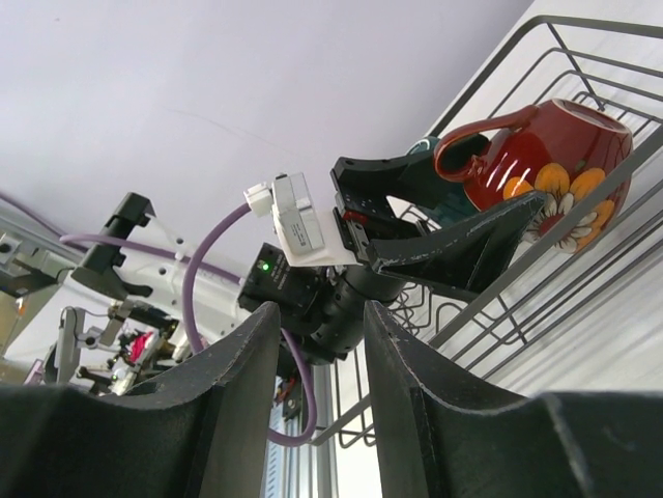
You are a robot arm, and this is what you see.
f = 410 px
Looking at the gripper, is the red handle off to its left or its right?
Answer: Right.
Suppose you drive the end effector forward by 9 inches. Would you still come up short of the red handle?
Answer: No.
